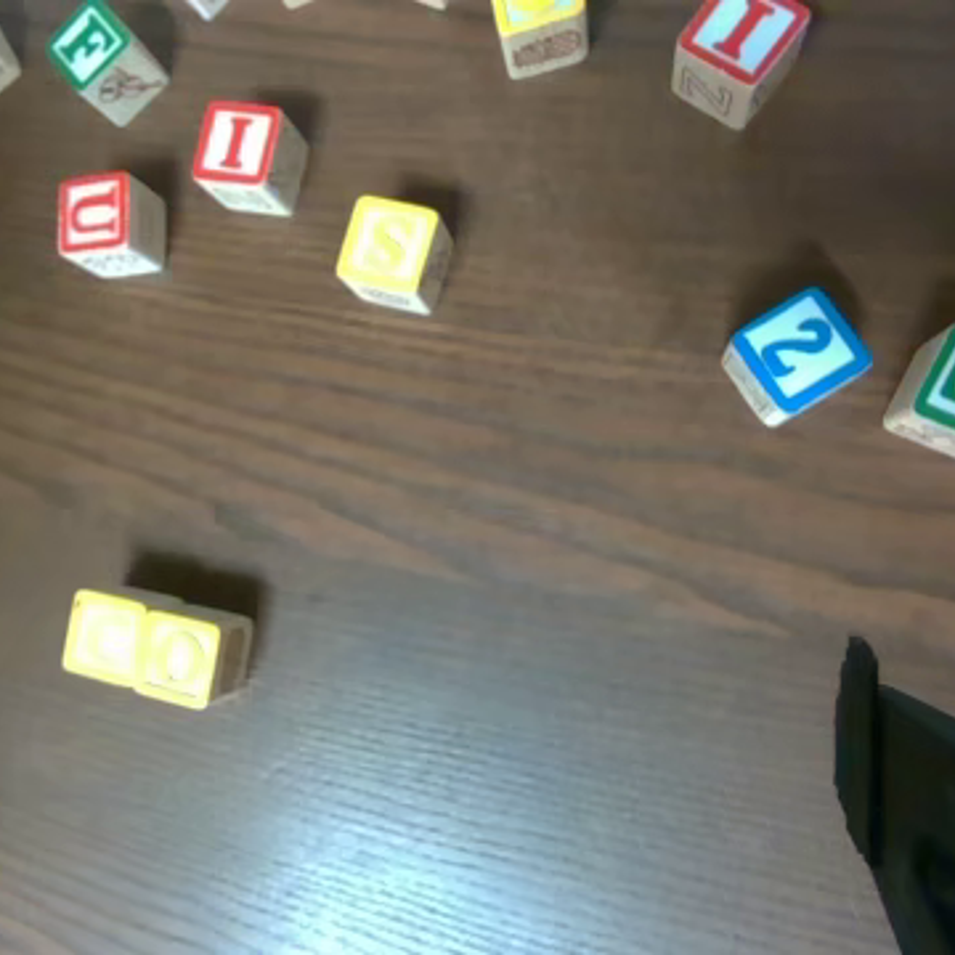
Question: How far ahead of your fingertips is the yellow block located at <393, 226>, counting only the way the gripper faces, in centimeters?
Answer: About 23.1 centimeters along the axis.

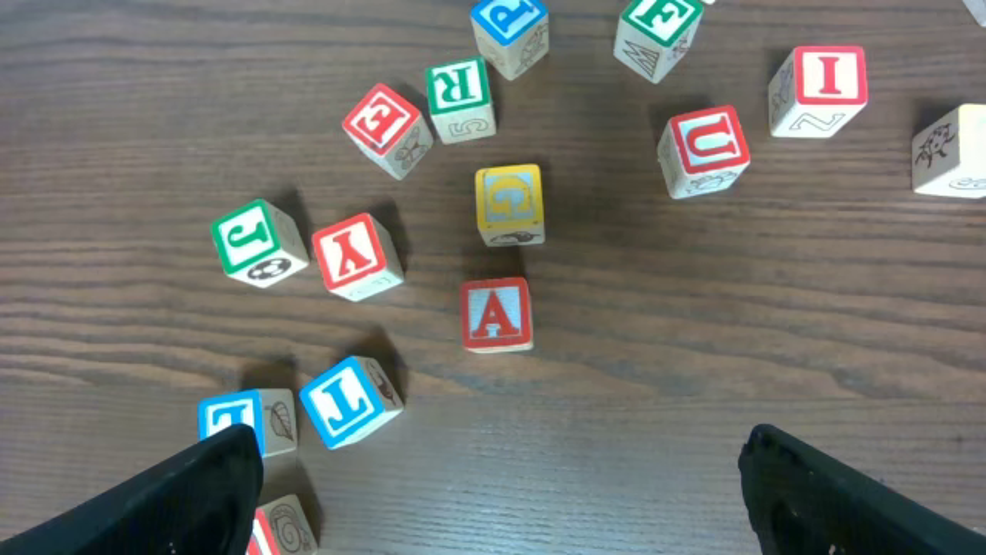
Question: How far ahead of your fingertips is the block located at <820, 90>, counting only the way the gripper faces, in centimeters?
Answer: About 16.8 centimeters along the axis.

